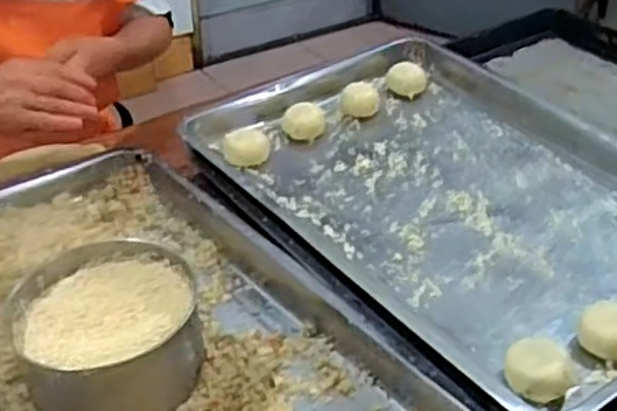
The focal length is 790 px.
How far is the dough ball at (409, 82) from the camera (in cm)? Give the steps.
Opposite edges: (384, 80), (427, 80)
Physical size: about 5.9 cm
Size in pixels = 427 - 384 = 43 px
Distance from the camera = focal length * physical size / size in pixels = 790 * 5.9 / 43 = 108.4 cm
